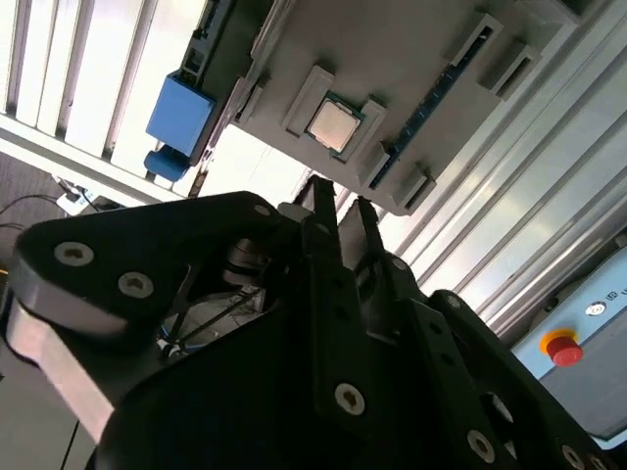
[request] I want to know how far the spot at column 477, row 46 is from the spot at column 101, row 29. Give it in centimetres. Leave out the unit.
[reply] 27.0
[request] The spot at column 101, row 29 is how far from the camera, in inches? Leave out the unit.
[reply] 11.3
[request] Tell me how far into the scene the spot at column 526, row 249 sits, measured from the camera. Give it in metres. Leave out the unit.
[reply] 0.378
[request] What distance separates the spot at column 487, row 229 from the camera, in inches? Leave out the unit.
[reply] 14.4
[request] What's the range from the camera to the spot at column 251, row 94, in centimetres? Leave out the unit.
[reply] 26.5
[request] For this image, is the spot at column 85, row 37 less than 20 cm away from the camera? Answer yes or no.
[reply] No
